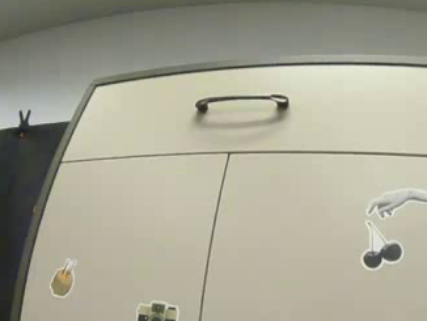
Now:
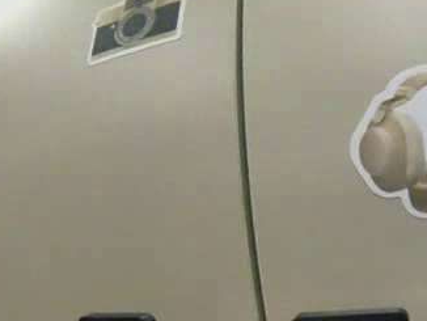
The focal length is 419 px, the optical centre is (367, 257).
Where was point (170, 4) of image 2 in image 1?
[171, 319]
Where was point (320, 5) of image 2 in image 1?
out of view
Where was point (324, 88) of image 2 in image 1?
out of view
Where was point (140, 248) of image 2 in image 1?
out of view
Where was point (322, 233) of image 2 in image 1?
out of view
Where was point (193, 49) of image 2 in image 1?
out of view
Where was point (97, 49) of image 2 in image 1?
out of view
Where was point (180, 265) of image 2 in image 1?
out of view
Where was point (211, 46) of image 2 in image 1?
out of view
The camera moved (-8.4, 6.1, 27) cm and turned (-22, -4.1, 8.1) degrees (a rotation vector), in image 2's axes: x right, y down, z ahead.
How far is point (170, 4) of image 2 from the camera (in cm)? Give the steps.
Same point in image 1: (171, 319)
Lens distortion: too large to triangulate
Depth by eye ≈ 12.5 cm
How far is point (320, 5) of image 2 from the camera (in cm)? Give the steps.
Same point in image 1: out of view, so can't triangulate
Depth by eye ≈ 12.1 cm
